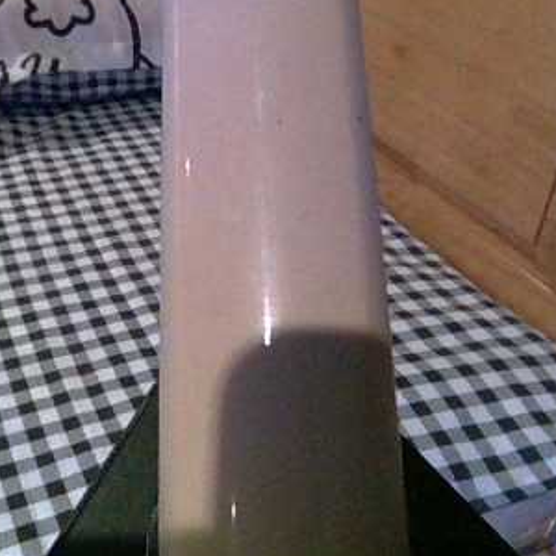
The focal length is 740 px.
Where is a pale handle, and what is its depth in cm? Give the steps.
Location: (271, 54)
Endpoints: (163, 224), (379, 216)
Size in pixels = √((379 − 163)² + (224 − 216)²) = 216 px
True size ≈ 2.3 cm
Depth = focal length × true size / size in pixels = 740 × 2.3 / 216 = 7.9 cm
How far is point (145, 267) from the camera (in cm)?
56.1
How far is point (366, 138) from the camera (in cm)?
8.2
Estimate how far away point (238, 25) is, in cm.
8.4
